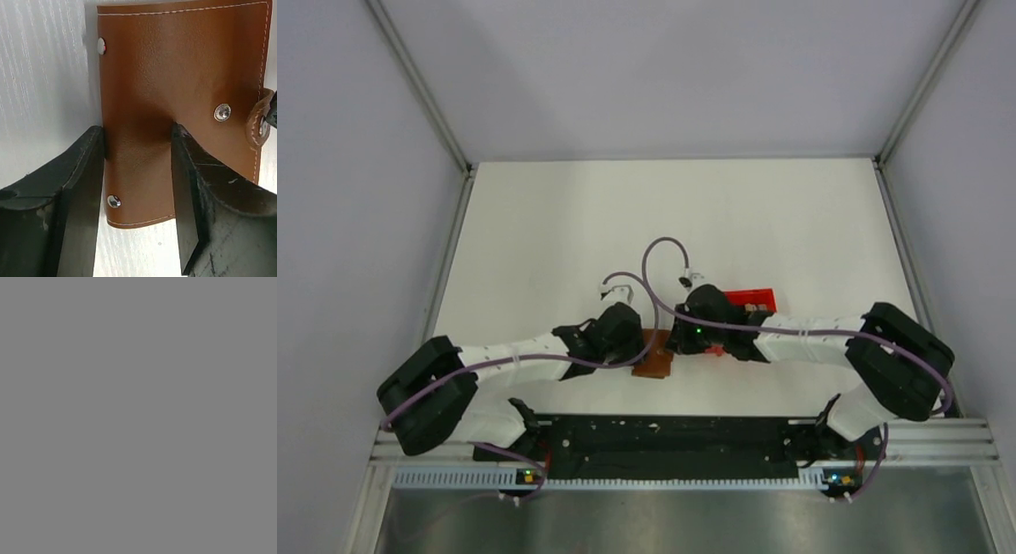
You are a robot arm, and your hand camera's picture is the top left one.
gripper has to go left to reach the card holder at [181, 73]? True or false?
False

Please report the distance between the lens and the card holder at [181, 73]. Tell me briefly.
Depth: 5.5 inches.

